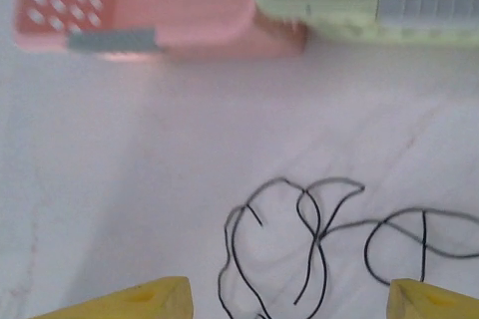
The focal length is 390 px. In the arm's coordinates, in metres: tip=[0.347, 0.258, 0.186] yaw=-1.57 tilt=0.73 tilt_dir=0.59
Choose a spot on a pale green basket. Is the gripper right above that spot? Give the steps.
Pale green basket: pixel (471, 14)
Where the gripper would land: (405, 241)
Gap right in the picture ≈ 0.043 m
Gap up in the picture ≈ 0.094 m
Picture right, in the arm's axes = (cos(yaw), sin(yaw)) = (cos(-1.57), sin(-1.57)) = (0.001, -1.000)
Picture up, in the arm's axes = (-sin(yaw), cos(yaw)) = (1.000, 0.001)
Move = gap right * picture right + gap up * picture up = 0.043 * (0.001, -1.000) + 0.094 * (1.000, 0.001) = (0.094, -0.043) m
New position = tip + move = (0.347, 0.258) + (0.094, -0.043) = (0.441, 0.215) m
Length of the move = sqrt(0.094^2 + (-0.043)^2) = 0.103 m
Lined up (within 0.02 m)? 0.103 >= 0.02, so no
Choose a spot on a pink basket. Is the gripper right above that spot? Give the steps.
Pink basket: pixel (85, 1)
Where the gripper would land: (405, 241)
Gap right in the picture ≈ -0.244 m
Gap up in the picture ≈ 0.188 m
Picture right, in the arm's axes = (cos(yaw), sin(yaw)) = (cos(-1.57), sin(-1.57)) = (0.001, -1.000)
Picture up, in the arm's axes = (-sin(yaw), cos(yaw)) = (1.000, 0.001)
Move = gap right * picture right + gap up * picture up = -0.244 * (0.001, -1.000) + 0.188 * (1.000, 0.001) = (0.188, 0.244) m
New position = tip + move = (0.347, 0.258) + (0.188, 0.244) = (0.535, 0.502) m
Length of the move = sqrt(0.188^2 + 0.244^2) = 0.308 m
Lined up (within 0.02 m)? 0.308 >= 0.02, so no
